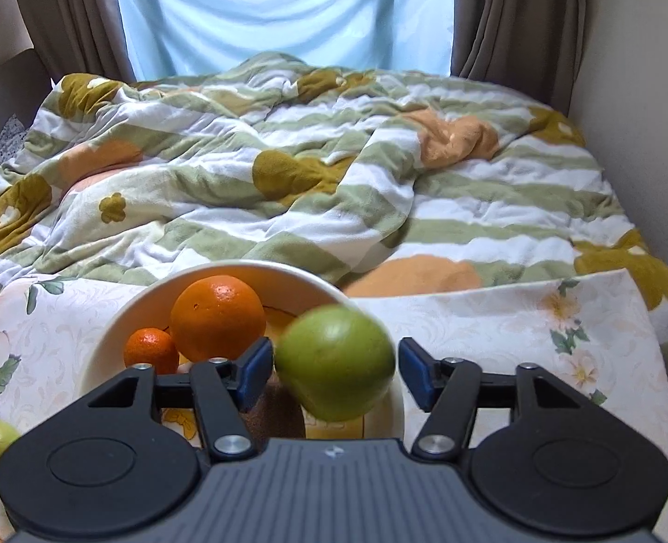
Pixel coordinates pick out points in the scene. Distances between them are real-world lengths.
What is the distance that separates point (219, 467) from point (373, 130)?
2.391 ft

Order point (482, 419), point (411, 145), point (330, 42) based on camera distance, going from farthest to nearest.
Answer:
point (330, 42)
point (411, 145)
point (482, 419)

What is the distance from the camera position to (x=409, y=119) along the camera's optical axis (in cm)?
66.5

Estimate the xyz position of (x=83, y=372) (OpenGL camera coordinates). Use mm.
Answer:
(-161, -67, -174)

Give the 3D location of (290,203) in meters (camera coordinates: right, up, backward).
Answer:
(-0.072, 0.112, -0.563)

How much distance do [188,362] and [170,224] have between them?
44.4 centimetres

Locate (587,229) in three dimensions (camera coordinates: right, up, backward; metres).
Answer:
(0.473, 0.074, -0.517)

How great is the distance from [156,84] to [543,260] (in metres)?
1.259

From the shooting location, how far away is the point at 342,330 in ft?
0.393

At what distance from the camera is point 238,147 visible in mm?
622

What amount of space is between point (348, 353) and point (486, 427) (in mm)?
119

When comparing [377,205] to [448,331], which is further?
[377,205]

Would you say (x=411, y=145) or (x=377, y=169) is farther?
(x=411, y=145)

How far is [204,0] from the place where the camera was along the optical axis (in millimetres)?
956

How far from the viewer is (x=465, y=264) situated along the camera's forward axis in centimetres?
44.1

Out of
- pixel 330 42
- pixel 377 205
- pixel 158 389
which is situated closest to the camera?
pixel 158 389

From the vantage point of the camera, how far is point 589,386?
0.185 m

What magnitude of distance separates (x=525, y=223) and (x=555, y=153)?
0.941ft

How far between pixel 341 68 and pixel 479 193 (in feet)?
2.279

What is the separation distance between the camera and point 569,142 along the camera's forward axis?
683 millimetres

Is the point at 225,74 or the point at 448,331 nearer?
the point at 448,331

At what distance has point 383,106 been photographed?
751 mm

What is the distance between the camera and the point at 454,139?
25.81 inches
